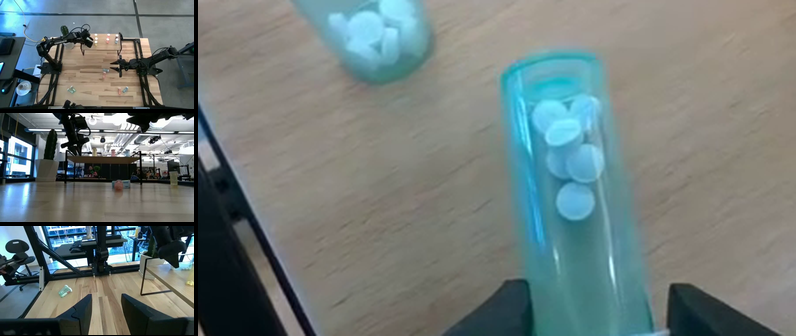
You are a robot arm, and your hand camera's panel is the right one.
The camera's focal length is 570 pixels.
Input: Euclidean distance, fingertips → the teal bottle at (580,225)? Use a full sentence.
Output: Distance from the claw tips to the teal bottle at (580,225) is estimated at 17 millimetres.
